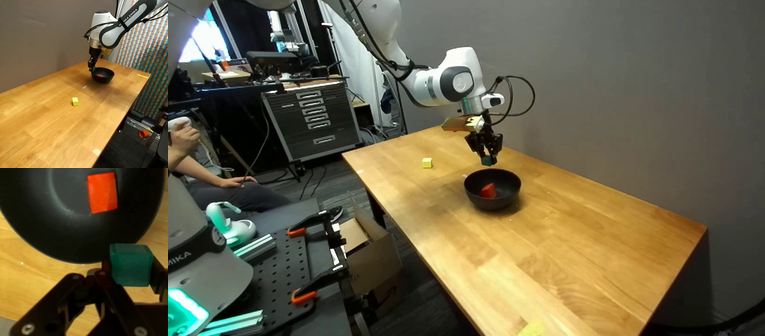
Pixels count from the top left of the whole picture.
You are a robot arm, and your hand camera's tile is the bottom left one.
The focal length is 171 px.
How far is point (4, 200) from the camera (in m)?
0.200
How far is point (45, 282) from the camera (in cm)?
32.0
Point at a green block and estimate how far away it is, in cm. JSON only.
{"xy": [131, 268], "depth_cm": 14.2}
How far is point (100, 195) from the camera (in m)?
0.229
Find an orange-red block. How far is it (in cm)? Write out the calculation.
Position in the image: (103, 192)
Edges: (88, 194), (116, 191)
Apparent span = sqrt((116 - 88)**2 + (194 - 191)**2) = 28 px
Real span ~ 3.8 cm
Depth = focal length * real span / apparent span = 171 * 3.8 / 28 = 23.2 cm
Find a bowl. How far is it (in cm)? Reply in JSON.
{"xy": [37, 230], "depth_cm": 22.4}
